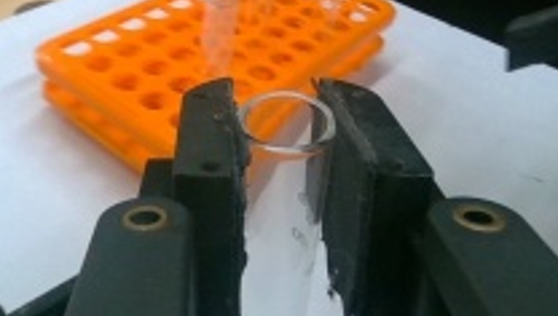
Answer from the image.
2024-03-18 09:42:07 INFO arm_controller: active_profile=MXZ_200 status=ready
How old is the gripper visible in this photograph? The photo cannot show its age.
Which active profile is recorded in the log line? The active profile recorded is MXZ_200.
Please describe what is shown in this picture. A black gripper holds a clear tube above a white surface, with an orange rack containing other clear tubes behind it.
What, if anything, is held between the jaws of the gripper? A clear, open-topped tube.
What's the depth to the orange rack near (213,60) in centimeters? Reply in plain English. Its depth is about 28.8 cm.
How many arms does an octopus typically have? Eight arms.
